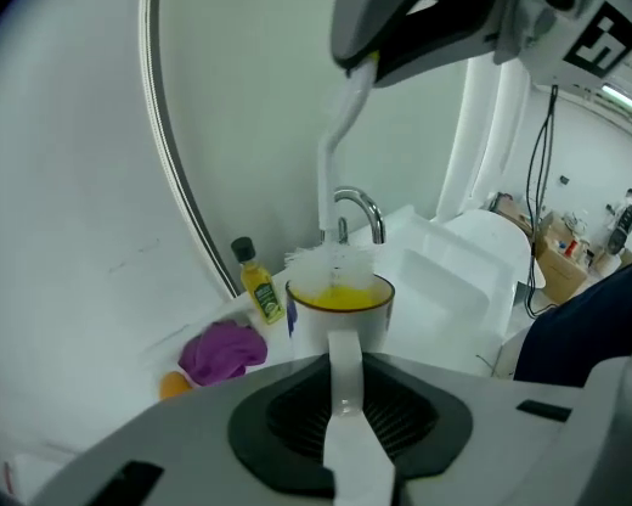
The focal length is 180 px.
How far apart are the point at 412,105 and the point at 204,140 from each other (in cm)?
83.7

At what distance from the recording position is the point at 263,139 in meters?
0.431

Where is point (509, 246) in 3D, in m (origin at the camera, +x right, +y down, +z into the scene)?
(1.496, -0.083, 0.980)

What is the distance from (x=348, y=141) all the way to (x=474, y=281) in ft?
2.056

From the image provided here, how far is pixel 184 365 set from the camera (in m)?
0.319

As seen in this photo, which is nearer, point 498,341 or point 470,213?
point 498,341

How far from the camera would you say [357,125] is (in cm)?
56.0

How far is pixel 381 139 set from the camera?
648 millimetres

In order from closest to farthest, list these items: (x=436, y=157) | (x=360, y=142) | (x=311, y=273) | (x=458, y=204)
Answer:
(x=311, y=273) < (x=360, y=142) < (x=436, y=157) < (x=458, y=204)

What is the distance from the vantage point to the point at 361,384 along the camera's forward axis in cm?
8.2

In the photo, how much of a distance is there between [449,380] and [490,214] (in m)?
2.069

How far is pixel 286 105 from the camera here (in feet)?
1.355

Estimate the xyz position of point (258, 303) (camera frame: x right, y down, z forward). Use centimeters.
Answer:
(-11.2, 9.5, 34.1)

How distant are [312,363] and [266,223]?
50.6cm

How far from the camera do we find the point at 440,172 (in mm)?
1113

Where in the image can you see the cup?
(340,303)

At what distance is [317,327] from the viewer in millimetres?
106

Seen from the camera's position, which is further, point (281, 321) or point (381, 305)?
point (281, 321)
